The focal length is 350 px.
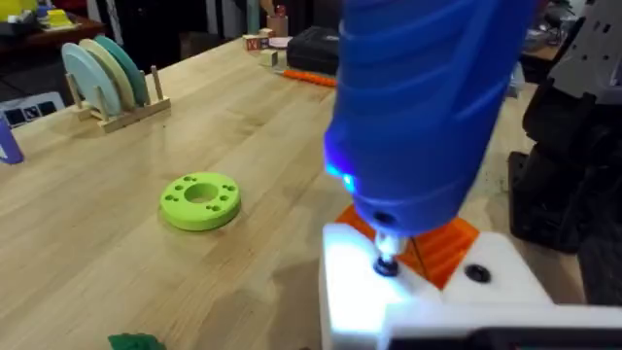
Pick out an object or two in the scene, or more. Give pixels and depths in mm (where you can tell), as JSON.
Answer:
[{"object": "white holder block", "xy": [427, 291]}, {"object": "lime-green round disc", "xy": [200, 202], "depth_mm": 419}]

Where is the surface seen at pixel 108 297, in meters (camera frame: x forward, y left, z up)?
(0.316, 0.179, -0.107)

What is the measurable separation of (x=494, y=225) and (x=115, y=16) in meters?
2.81

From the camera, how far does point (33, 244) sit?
360 millimetres

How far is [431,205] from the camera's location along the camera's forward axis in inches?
4.81

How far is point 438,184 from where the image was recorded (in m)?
0.12

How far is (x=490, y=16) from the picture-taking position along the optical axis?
3.44 inches

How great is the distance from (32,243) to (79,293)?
9.5 centimetres

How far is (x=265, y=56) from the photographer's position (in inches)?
32.23

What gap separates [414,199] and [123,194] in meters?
0.40

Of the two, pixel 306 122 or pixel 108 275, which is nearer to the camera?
pixel 108 275

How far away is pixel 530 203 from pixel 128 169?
51.8cm

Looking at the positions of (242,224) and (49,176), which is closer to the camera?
(242,224)

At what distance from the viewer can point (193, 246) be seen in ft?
1.22

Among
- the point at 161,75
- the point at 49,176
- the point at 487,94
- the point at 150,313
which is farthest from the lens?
the point at 161,75

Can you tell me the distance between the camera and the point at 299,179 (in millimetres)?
478

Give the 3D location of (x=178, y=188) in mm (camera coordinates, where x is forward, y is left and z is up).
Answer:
(418, 153, -11)

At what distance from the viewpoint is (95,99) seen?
53.8 centimetres
